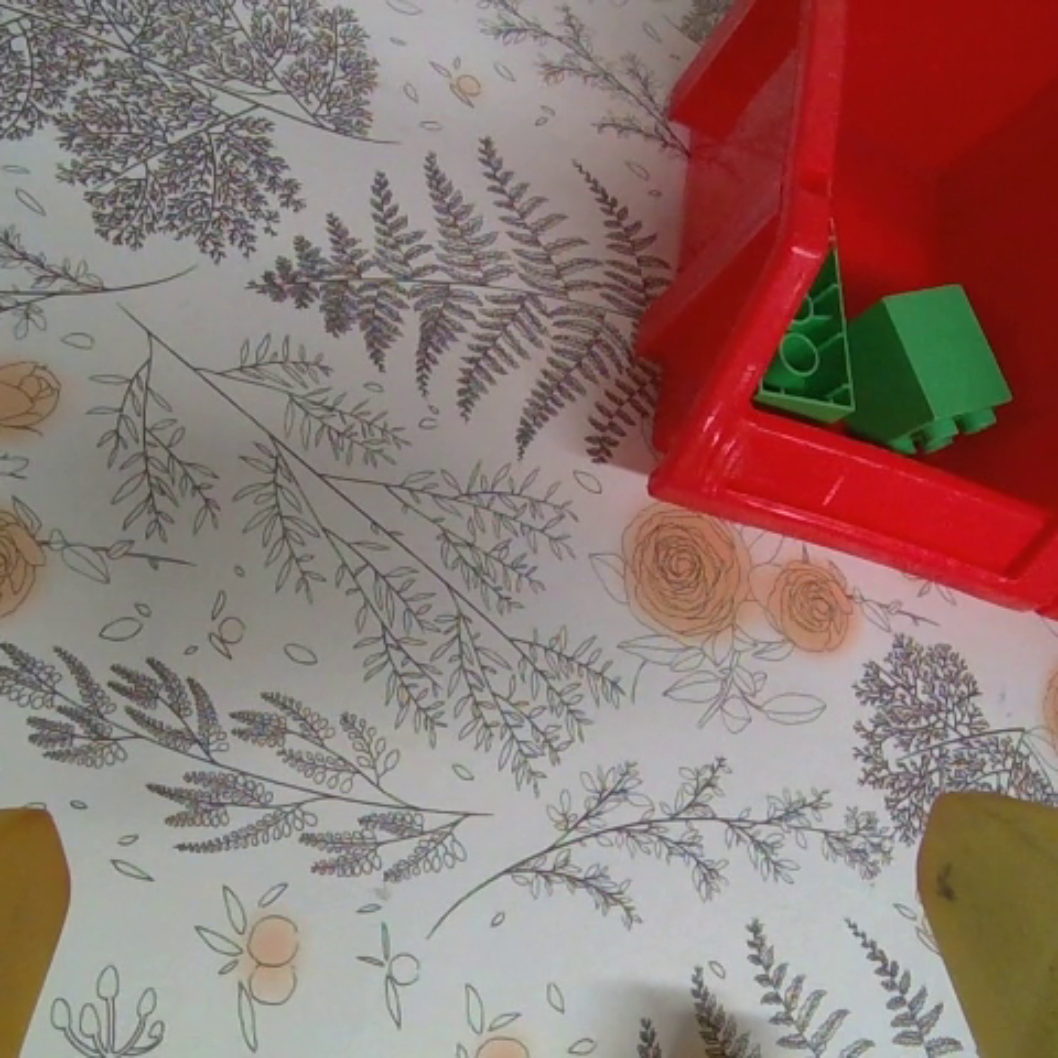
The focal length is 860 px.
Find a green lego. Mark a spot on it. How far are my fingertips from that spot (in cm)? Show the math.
Where the fingertips would meet: at (491, 844), depth ~ 9.4 cm
Green lego: at (931, 384), depth ~ 23.9 cm
Forward = object depth - fingertip depth = 23.9 - 9.4 = 14.5 cm
Right of the fingertips ~ 12.6 cm
Down from the fingertips ~ -7.5 cm
Straight-line distance = sqrt(forward**2 + right**2 + down**2) = sqrt(14.5**2 + 12.6**2 + (-7.5)**2) = 20.6 cm
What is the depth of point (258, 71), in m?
0.24
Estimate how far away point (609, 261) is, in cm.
26.0
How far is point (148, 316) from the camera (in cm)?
21.2
